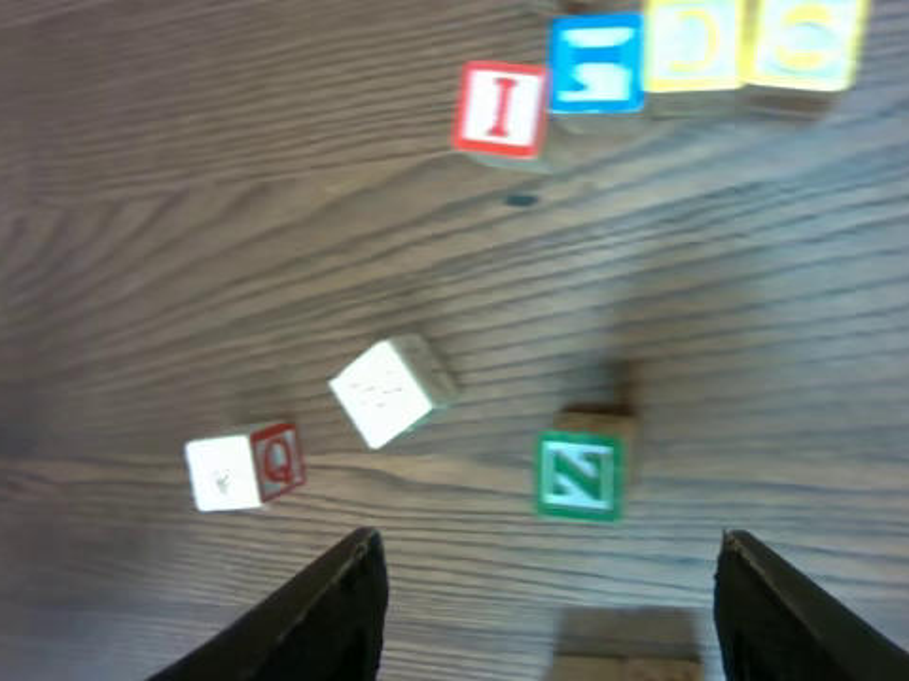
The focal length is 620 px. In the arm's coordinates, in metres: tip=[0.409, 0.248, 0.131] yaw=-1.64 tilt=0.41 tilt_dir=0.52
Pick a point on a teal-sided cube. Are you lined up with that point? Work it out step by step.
Teal-sided cube: pixel (584, 451)
Where the gripper would land: (636, 398)
Error right in the image ≈ -0.014 m
Error up in the image ≈ -0.013 m
Image right, in the arm's axes = (cos(yaw), sin(yaw)) = (cos(-1.64), sin(-1.64)) = (-0.069, -0.998)
Image up, in the arm's axes = (-sin(yaw), cos(yaw)) = (0.998, -0.069)
Move = error right × image right + error up × image up = -0.014 × (-0.069, -0.998) + (-0.013) × (0.998, -0.069) = (-0.012, 0.015) m
Target = tip + move = (0.409, 0.248) + (-0.012, 0.015) = (0.397, 0.263) m
Length of the move = √((-0.012)² + 0.015²) = 0.019 m
Lined up (within 0.02 m)? 0.019 < 0.02, so yes
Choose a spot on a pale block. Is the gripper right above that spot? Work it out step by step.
Pale block: pixel (394, 386)
Where the gripper would land: (636, 398)
Error right in the image ≈ -0.084 m
Error up in the image ≈ 0.005 m
Image right, in the arm's axes = (cos(yaw), sin(yaw)) = (cos(-1.64), sin(-1.64)) = (-0.069, -0.998)
Image up, in the arm's axes = (-sin(yaw), cos(yaw)) = (0.998, -0.069)
Move = error right × image right + error up × image up = -0.084 × (-0.069, -0.998) + 0.005 × (0.998, -0.069) = (0.011, 0.083) m
Target = tip + move = (0.409, 0.248) + (0.011, 0.083) = (0.420, 0.331) m
Length of the move = √(0.011² + 0.083²) = 0.084 m
Lined up (within 0.02 m)? 0.084 ≥ 0.02, so no
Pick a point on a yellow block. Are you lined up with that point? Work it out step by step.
Yellow block: pixel (803, 36)
Where the gripper would land: (636, 398)
Error right in the image ≈ 0.049 m
Error up in the image ≈ 0.114 m
Image right, in the arm's axes = (cos(yaw), sin(yaw)) = (cos(-1.64), sin(-1.64)) = (-0.069, -0.998)
Image up, in the arm's axes = (-sin(yaw), cos(yaw)) = (0.998, -0.069)
Move = error right × image right + error up × image up = 0.049 × (-0.069, -0.998) + 0.114 × (0.998, -0.069) = (0.110, -0.057) m
Target = tip + move = (0.409, 0.248) + (0.110, -0.057) = (0.519, 0.191) m
Length of the move = √(0.110² + (-0.057)²) = 0.124 m
Lined up (within 0.02 m)? 0.124 ≥ 0.02, so no
